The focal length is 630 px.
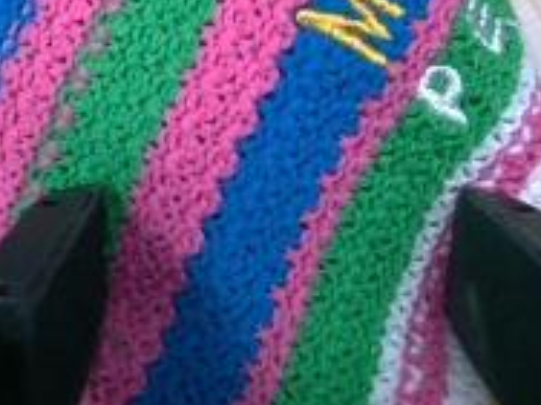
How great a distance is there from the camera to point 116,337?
3.45 inches

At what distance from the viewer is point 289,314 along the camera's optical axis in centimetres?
8.8

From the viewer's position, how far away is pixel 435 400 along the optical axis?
9.0 centimetres

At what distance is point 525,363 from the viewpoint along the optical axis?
7.7 cm

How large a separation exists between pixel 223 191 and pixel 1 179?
32mm

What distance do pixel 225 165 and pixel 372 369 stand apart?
3.5cm

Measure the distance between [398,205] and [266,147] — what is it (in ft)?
0.068

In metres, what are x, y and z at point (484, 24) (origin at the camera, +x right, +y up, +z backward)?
(0.030, 0.025, -0.091)

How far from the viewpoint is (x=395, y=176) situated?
90 mm

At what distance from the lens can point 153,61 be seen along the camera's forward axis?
87mm

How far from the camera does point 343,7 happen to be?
0.086 metres

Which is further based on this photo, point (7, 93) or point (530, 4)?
point (530, 4)

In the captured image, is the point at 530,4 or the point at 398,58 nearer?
the point at 398,58

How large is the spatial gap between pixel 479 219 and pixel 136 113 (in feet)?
0.159

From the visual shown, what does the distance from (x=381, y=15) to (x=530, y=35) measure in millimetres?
47

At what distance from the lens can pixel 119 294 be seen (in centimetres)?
8.8

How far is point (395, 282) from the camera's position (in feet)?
0.299

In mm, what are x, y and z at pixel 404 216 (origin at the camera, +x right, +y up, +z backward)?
(19, -2, -91)

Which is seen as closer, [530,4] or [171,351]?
[171,351]

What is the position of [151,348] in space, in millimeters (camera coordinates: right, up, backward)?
(-17, -21, -88)

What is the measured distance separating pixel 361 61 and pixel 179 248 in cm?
3.6
